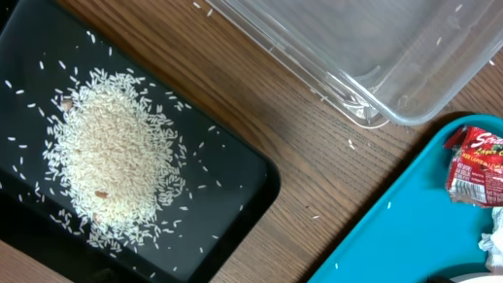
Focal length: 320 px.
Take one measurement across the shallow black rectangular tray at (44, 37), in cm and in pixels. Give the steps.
Actual span ≈ 19.0 cm
Opposite edges: (34, 258), (159, 83)
Span in pixels = √((159 − 34)² + (258 − 83)²) = 215 px
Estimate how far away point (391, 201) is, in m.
0.30
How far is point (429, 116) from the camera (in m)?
0.18
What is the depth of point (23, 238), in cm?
27.5
